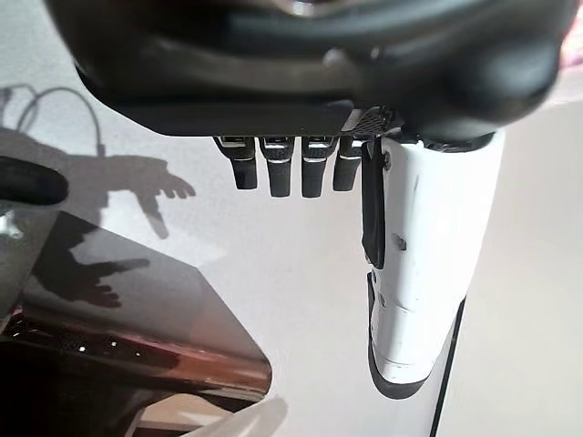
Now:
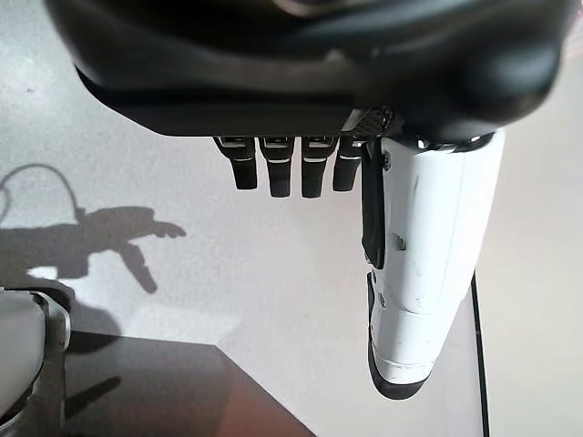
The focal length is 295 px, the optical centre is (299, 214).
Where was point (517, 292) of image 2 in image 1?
[512, 310]
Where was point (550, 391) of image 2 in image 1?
[513, 410]
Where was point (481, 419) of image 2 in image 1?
[437, 415]
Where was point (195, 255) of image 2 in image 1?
[195, 181]
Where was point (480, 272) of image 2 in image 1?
[480, 281]
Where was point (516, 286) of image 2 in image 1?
[512, 303]
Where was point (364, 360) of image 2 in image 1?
[336, 327]
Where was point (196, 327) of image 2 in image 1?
[182, 246]
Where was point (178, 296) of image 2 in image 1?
[171, 213]
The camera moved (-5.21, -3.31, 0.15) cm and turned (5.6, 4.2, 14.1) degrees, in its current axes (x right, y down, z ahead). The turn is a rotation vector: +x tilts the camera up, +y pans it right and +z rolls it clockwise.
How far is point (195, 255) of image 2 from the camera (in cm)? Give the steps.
Same point in image 1: (195, 181)
Lens distortion: small
With the camera's turn undone = (195, 181) rotated by (-5.6, -4.2, -14.1) degrees = (169, 239)
Disparity in x = 169 − 195 = -26 px
Pixels from centre = 169 − 299 = -130 px
Depth = (focal length × move right − pixels from centre × move ahead) ÷ disparity = (295 × (-5.21) − (-130) × 0.15) ÷ (-26) = (-1536.95 − (-19.5)) ÷ (-26) = -1517.45 ÷ (-26) = 58.4 cm
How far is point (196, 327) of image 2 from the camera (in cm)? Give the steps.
Same point in image 1: (182, 246)
Lens distortion: small
With the camera's turn undone = (182, 246) rotated by (-5.6, -4.2, -14.1) degrees = (169, 309)
Disparity in x = 169 − 196 = -27 px
Pixels from centre = 169 − 299 = -130 px
Depth = (focal length × move right − pixels from centre × move ahead) ÷ disparity = (295 × (-5.21) − (-130) × 0.15) ÷ (-27) = (-1536.95 − (-19.5)) ÷ (-27) = -1517.45 ÷ (-27) = 56.2 cm
